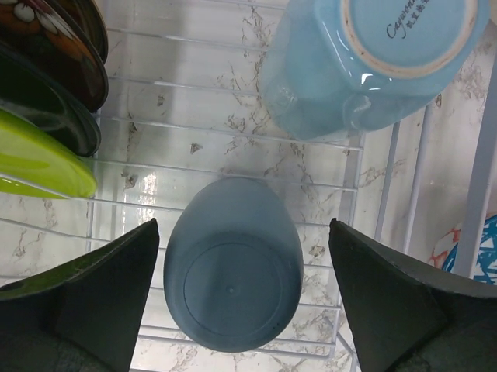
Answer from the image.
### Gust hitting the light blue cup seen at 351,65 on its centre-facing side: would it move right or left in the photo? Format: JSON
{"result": "right"}

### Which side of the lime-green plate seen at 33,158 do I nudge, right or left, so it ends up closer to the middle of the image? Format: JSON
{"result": "left"}

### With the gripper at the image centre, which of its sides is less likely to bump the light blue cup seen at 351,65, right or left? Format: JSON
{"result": "left"}

